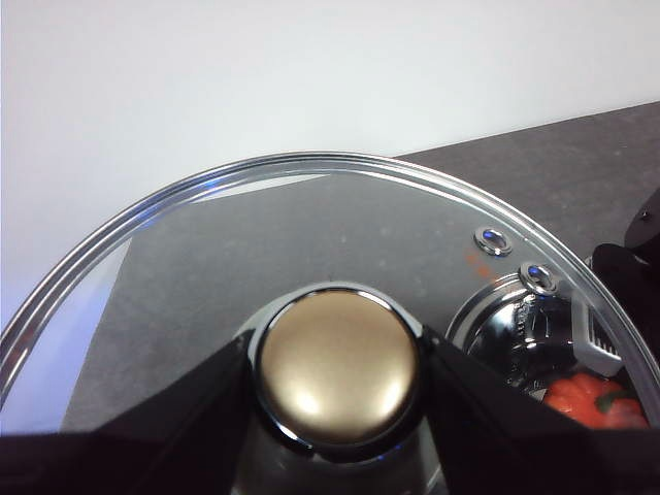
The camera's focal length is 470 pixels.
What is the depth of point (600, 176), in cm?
75.4
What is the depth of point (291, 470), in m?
0.107
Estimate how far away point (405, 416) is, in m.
0.101
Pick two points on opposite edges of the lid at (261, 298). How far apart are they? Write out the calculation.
Real size: about 22.3 cm
Edge pixels: (30, 298), (612, 298)
Apparent size = 612 - 30 = 582 px
